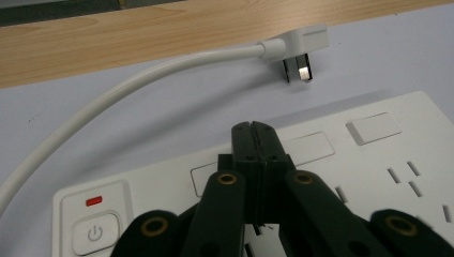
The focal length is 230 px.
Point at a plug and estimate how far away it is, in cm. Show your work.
Pixel: (304, 40)
Endpoints: (291, 31), (301, 79)
Apparent size = √((301 - 291)² + (79 - 31)²) = 49 px
Physical size ≈ 3.3 cm
Distance from the camera = focal length × physical size / apparent size = 230 × 3.3 / 49 = 15.5 cm
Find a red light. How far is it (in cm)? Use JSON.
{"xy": [95, 200], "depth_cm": 10.1}
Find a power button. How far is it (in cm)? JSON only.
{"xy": [96, 230], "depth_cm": 9.5}
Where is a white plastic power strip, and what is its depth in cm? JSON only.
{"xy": [377, 147], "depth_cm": 12.4}
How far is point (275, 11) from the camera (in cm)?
24.8
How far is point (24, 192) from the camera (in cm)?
12.7
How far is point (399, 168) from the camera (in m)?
0.119
